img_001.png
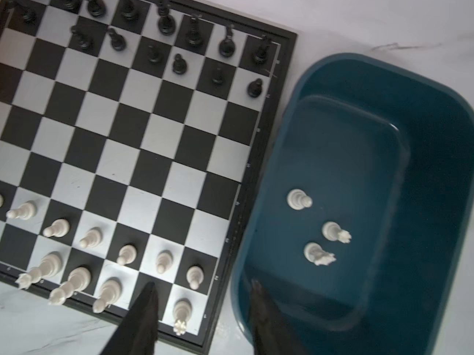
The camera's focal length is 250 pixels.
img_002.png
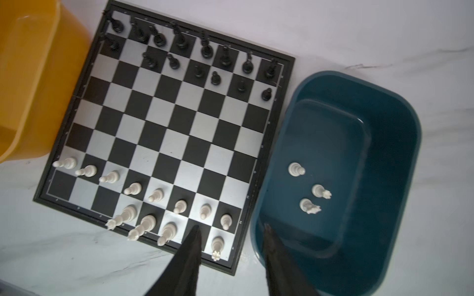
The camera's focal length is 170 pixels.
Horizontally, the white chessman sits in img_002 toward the left.
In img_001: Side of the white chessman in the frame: left.
